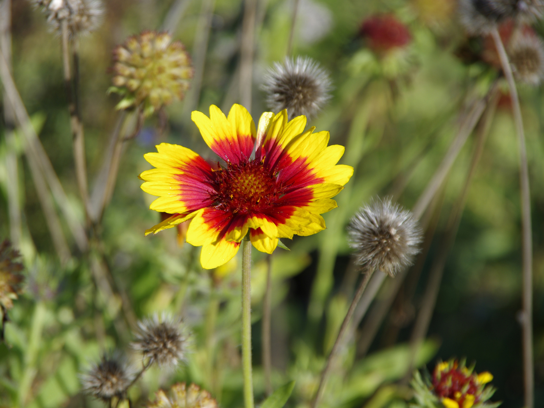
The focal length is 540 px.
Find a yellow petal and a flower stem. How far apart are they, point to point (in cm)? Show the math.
Yellow petal: at (171, 222), depth ≈ 14.5 cm
Flower stem: at (75, 121), depth ≈ 18.6 cm
Difference in the image plane ≈ 5.0 cm
Depth difference = 18.6 - 14.5 = 4.1 cm
Total distance = sqrt(difference in the image plane^2 + depth difference^2) = sqrt(5.0^2 + 4.1^2) = 6.5 cm
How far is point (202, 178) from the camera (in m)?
0.168
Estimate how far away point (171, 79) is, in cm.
18.8
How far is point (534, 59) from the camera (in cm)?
22.4
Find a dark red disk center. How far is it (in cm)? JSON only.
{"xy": [245, 187], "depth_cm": 16.5}
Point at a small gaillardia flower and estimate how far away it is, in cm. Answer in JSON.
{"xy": [247, 182], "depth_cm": 16.6}
